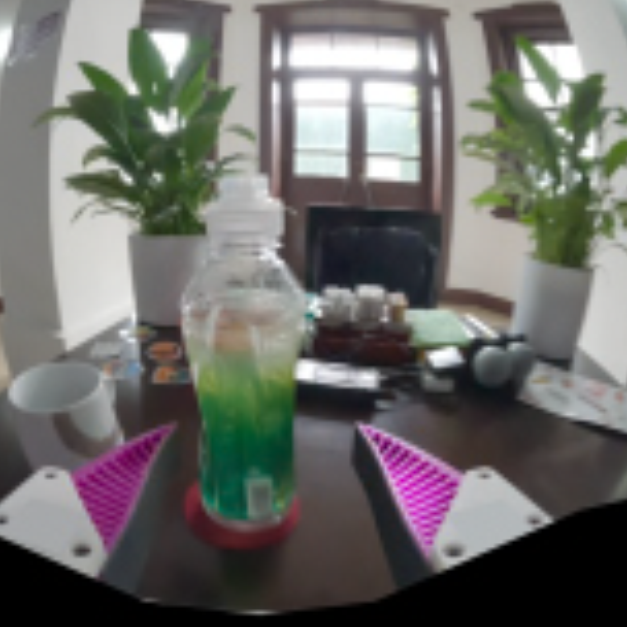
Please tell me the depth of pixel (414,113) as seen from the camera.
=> 3.05 m.
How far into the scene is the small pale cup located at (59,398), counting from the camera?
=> 0.24 m.
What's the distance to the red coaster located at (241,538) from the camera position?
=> 0.21 m.
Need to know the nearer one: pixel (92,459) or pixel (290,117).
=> Pixel (92,459).
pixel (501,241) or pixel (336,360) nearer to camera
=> Pixel (336,360).
